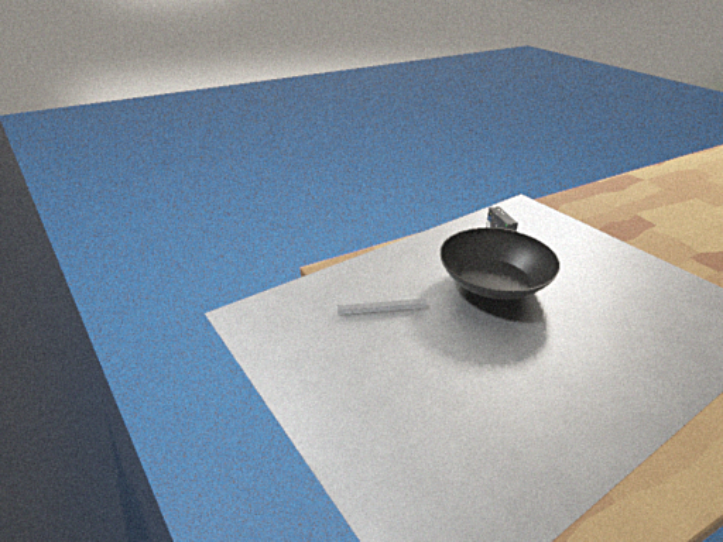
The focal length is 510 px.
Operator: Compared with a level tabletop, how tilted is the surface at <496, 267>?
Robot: About 1 degree.
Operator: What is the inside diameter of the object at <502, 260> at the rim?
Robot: About 15.4 cm.
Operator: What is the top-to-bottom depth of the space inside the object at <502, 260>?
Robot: About 3.6 cm.
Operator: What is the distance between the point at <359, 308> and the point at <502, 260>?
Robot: About 23.5 cm.
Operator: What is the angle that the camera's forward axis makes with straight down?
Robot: About 56 degrees.
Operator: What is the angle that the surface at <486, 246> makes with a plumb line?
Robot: About 46 degrees.
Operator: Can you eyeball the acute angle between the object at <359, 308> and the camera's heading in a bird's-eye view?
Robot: About 84 degrees.
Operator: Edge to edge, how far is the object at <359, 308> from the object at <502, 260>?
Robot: About 4.5 cm.
